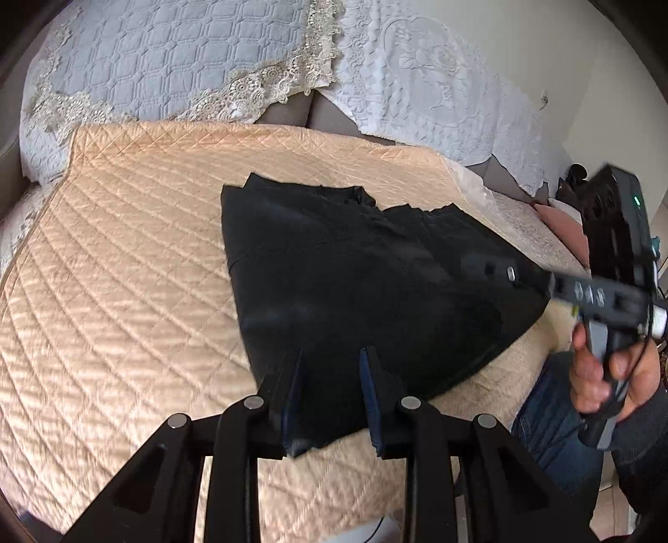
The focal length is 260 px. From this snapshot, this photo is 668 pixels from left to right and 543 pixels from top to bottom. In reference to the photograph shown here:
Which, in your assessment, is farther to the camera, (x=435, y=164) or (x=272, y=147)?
(x=435, y=164)

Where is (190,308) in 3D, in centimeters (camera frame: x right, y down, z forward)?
(-10.7, 1.7, 17.5)

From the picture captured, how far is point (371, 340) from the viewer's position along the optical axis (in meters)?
0.149

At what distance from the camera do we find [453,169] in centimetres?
58.2

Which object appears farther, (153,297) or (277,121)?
(277,121)

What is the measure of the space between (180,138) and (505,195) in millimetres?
1211

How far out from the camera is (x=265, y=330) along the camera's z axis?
0.503 ft

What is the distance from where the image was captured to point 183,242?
0.221 m

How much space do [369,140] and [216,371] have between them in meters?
0.597

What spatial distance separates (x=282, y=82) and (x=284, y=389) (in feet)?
1.798

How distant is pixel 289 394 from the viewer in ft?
0.266

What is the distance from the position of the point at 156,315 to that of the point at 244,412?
141 mm

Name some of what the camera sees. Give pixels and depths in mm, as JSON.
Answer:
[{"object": "black garment", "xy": [355, 284], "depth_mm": 175}, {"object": "peach quilted bedspread", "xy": [125, 272], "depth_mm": 177}]

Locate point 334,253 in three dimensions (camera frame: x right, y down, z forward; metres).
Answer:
(0.003, -0.025, 0.193)

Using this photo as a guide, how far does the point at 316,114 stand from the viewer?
51.3cm

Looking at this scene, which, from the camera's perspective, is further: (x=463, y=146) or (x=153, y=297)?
(x=463, y=146)

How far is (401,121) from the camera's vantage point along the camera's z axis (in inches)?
21.52

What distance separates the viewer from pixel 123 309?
0.501 ft
